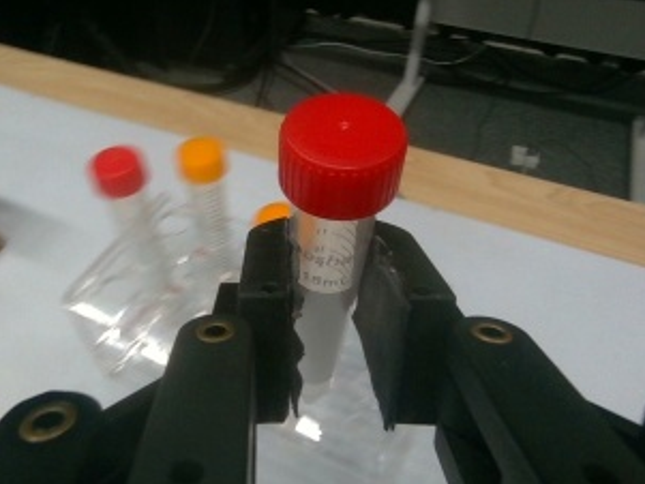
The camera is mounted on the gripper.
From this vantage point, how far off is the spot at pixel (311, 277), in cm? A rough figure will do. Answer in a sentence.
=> The spot at pixel (311, 277) has a depth from the camera of 9 centimetres.
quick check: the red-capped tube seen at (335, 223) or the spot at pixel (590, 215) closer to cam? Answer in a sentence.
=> In this photo, of the red-capped tube seen at (335, 223) and the spot at pixel (590, 215), the one closer to the camera is the red-capped tube seen at (335, 223).
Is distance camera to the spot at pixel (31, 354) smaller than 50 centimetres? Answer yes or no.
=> yes
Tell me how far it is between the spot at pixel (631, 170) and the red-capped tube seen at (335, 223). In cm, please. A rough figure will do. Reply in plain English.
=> Straight-line distance, the spot at pixel (631, 170) to the red-capped tube seen at (335, 223): 162 centimetres.
